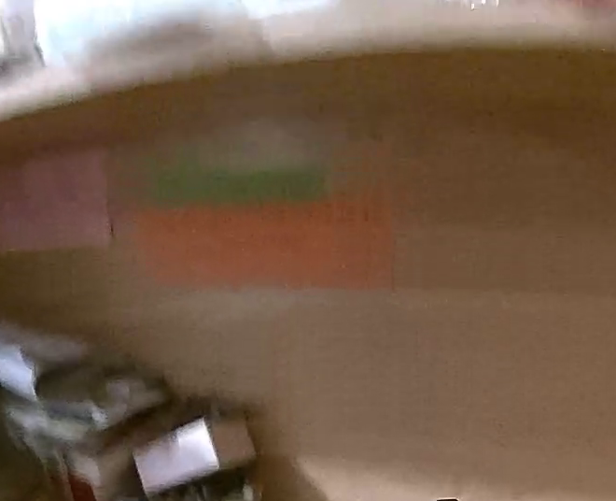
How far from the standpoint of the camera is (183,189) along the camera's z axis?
0.45 meters

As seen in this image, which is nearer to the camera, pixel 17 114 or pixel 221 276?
pixel 17 114

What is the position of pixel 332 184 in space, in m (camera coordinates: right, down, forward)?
(0.018, -0.047, 0.410)

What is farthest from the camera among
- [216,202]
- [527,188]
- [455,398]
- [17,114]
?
[216,202]

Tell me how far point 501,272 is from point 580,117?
12.1 centimetres

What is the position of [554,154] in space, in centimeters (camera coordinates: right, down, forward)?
(16.3, -7.0, 35.8)

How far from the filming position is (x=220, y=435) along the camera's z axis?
408 mm

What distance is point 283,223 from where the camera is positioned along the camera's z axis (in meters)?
0.43

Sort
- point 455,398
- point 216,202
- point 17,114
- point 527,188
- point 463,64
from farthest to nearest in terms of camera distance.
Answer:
1. point 216,202
2. point 455,398
3. point 527,188
4. point 17,114
5. point 463,64

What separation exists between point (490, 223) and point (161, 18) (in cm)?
26.6

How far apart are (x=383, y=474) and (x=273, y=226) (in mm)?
210

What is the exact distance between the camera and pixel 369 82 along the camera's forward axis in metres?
0.28

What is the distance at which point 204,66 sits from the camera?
0.20 metres

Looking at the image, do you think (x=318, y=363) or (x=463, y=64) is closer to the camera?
(x=463, y=64)

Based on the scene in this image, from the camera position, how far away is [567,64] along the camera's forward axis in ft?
0.67

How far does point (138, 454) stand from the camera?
1.334 feet

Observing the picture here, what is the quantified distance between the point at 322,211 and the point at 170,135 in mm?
137

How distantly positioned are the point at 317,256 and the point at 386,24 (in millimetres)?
260

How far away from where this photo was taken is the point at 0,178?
1.649 feet

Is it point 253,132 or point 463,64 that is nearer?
point 463,64

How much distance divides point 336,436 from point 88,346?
0.722 ft

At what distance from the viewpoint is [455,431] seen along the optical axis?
1.326 feet

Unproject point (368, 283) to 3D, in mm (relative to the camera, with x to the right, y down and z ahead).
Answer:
(43, 23, 412)
